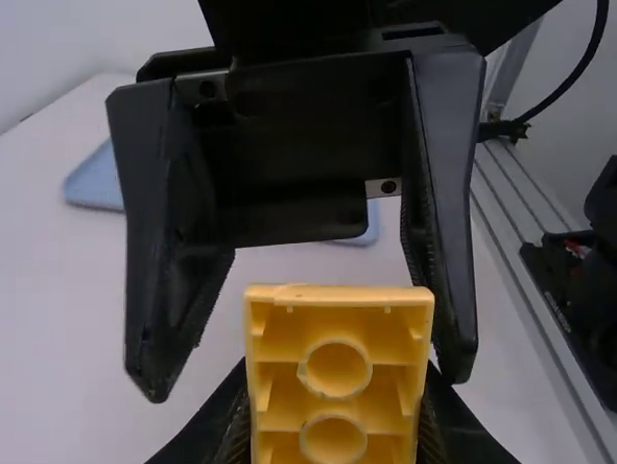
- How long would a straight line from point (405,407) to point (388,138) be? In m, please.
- 0.086 m
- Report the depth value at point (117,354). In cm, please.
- 33.4 cm
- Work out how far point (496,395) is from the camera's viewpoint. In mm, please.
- 349 mm
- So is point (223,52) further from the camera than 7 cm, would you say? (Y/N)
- Y
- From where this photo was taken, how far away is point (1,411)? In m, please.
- 0.288 m
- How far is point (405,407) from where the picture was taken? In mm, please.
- 76 mm
